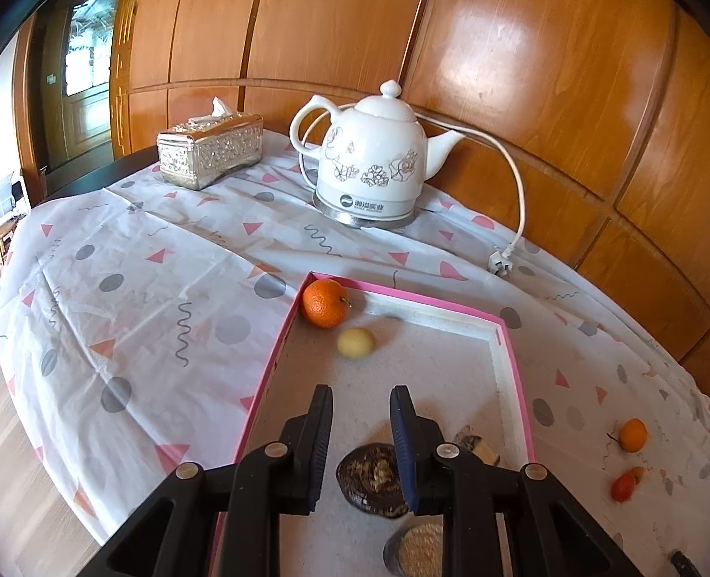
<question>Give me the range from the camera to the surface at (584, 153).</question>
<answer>~30.5 cm</answer>
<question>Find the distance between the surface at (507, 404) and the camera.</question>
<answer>~19.9 cm</answer>
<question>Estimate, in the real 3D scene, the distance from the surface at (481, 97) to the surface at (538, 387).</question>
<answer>~40.2 cm</answer>
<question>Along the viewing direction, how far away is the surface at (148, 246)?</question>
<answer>~28.3 cm</answer>
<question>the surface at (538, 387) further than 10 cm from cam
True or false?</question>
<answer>True</answer>
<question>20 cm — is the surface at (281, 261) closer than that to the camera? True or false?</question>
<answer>False</answer>
